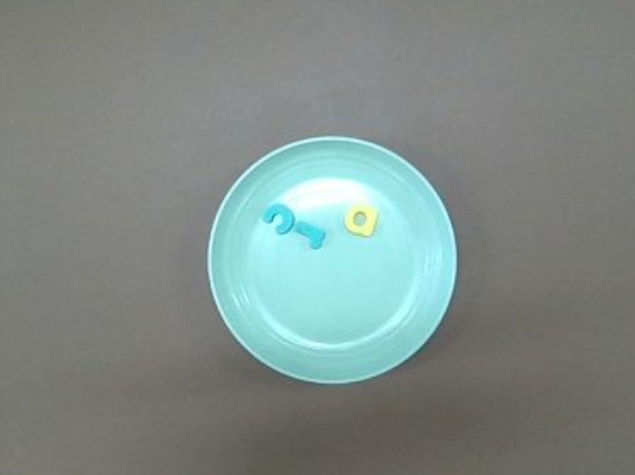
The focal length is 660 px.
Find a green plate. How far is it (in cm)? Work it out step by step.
Location: (330, 285)
Opposite edges: (207, 260), (455, 260)
Span in the image = 455 - 207 = 248 px
Physical span ≈ 19.6 cm
Distance = focal length · physical span / span in the image = 660 · 19.6 / 248 = 52.2 cm
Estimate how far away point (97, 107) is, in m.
0.544
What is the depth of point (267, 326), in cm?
53.7
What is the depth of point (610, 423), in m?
0.547
